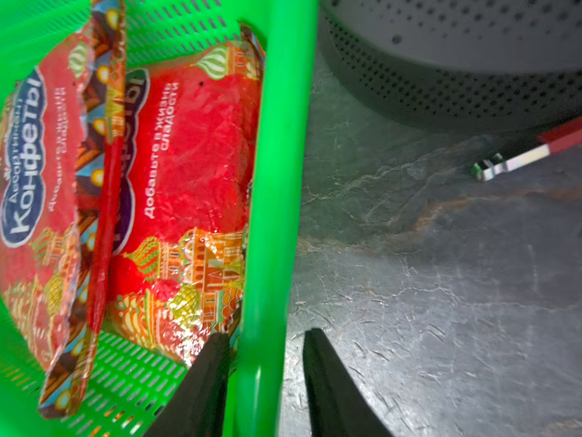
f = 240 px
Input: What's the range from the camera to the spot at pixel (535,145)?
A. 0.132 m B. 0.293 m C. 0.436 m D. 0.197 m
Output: A
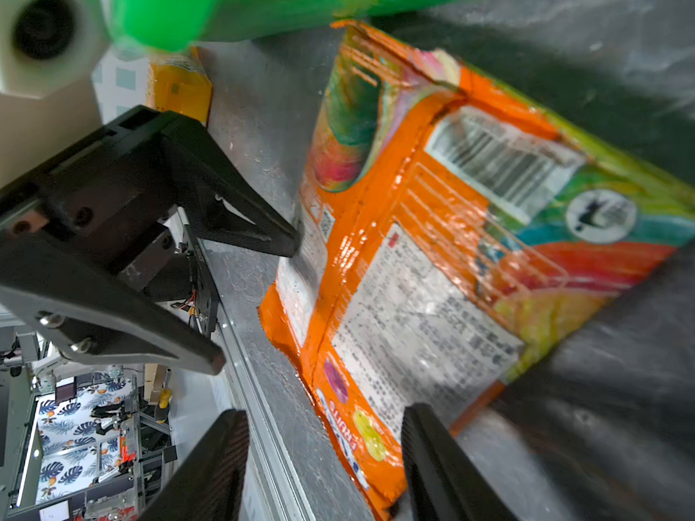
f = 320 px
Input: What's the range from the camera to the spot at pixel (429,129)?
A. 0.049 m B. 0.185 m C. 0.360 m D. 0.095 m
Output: D
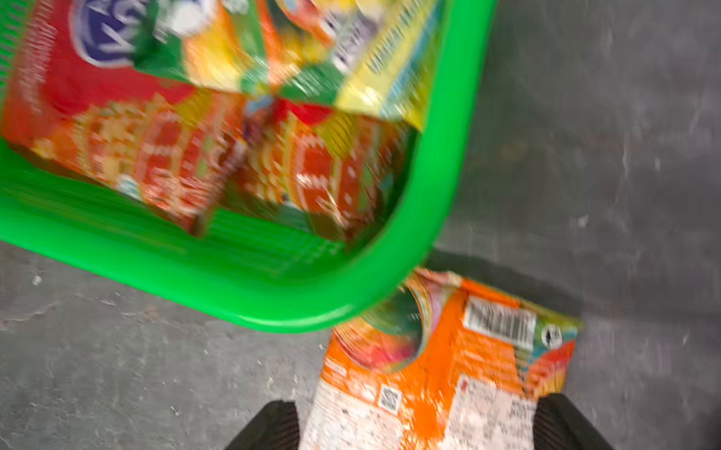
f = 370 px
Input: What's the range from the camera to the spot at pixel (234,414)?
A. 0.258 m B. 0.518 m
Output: A
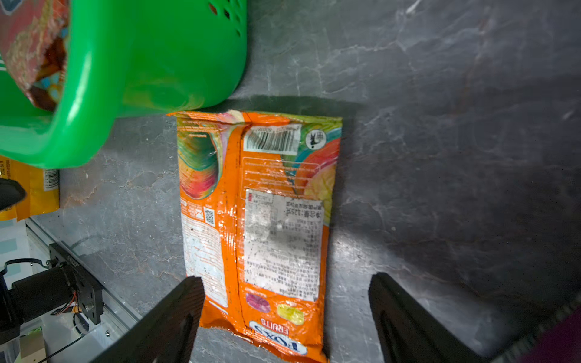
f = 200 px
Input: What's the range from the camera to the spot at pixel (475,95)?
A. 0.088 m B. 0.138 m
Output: A
